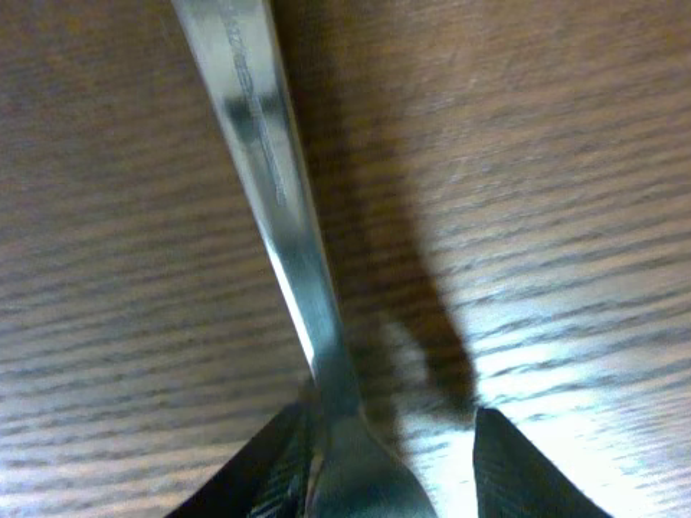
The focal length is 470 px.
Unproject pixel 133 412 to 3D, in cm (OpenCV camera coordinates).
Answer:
(-4.2, 3.1, 9.7)

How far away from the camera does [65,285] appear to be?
9.0 centimetres

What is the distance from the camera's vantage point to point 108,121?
8.1 centimetres

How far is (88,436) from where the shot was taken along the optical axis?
99 mm

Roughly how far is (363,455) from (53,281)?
6.8cm

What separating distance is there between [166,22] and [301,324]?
56 millimetres

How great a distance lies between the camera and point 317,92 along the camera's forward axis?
8.0 centimetres

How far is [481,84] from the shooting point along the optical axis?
0.08 m

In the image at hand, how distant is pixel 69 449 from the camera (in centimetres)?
9.9

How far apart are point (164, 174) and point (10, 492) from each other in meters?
0.08

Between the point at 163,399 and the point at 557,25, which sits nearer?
the point at 557,25

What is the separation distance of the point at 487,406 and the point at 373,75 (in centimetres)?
6.9

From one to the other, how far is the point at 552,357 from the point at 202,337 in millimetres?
70

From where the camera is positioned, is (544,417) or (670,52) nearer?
(670,52)

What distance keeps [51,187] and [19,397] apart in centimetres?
4.3

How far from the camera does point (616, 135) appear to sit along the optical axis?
0.265 ft

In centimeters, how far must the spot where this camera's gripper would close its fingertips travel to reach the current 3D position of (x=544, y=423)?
3.5

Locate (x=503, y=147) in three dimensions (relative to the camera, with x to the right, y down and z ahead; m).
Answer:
(0.028, -0.020, 0.082)

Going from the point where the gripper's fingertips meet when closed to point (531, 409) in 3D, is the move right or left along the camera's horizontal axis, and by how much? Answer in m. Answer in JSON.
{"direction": "right", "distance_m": 0.032}

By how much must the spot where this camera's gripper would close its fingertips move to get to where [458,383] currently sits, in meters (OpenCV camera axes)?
(0.015, -0.009, 0.000)

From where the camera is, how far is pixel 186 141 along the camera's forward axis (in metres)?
0.08

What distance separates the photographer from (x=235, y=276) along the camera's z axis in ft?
0.29

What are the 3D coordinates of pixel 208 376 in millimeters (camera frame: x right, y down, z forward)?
(-27, 23, 95)
